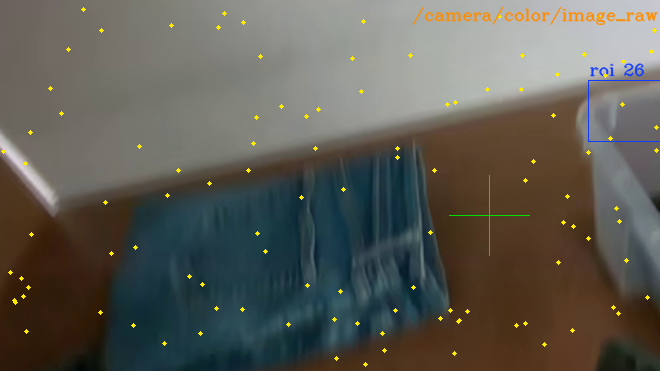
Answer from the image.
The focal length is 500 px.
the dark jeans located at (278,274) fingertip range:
0.354 metres
